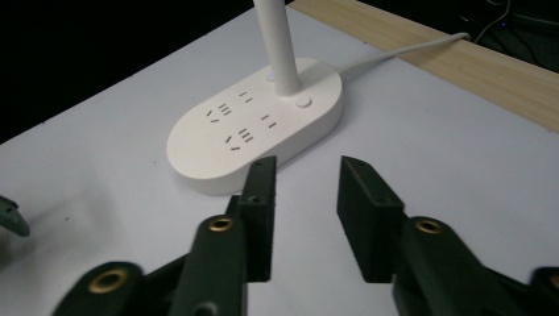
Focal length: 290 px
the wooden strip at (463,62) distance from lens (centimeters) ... 32.3
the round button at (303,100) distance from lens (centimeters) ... 26.0
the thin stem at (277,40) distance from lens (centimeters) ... 22.5
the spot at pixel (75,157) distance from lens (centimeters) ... 33.2
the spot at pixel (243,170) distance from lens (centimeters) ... 23.8
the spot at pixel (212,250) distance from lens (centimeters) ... 6.1
